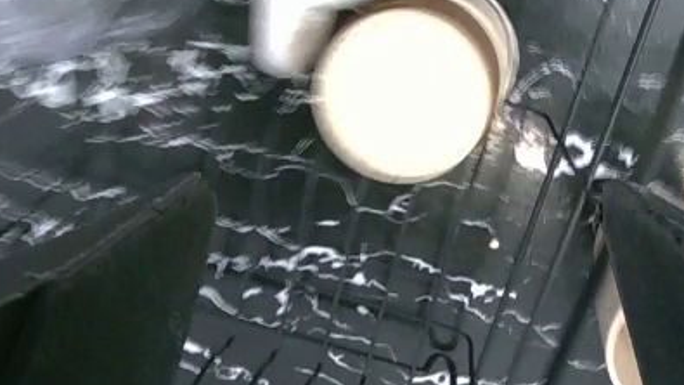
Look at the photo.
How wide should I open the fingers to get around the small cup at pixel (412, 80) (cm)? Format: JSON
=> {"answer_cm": 6.5}
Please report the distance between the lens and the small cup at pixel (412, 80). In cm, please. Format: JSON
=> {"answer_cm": 24.9}
